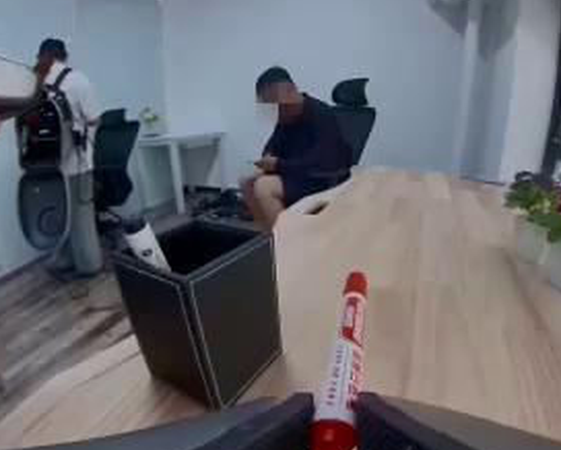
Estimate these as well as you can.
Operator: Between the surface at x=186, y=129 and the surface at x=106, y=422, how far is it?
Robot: 3.61 m
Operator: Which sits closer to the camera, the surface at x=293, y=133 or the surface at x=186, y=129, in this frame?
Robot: The surface at x=293, y=133
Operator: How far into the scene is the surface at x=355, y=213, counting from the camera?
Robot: 0.65 m
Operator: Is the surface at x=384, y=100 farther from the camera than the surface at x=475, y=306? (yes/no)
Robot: Yes
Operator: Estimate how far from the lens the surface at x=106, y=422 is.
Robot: 0.21 m
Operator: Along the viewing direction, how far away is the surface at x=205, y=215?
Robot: 2.91 m
